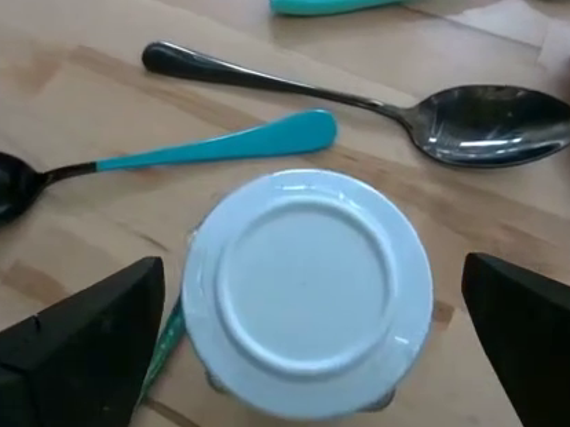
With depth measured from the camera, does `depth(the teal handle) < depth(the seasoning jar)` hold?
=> no
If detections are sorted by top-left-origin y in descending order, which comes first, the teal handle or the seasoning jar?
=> the seasoning jar
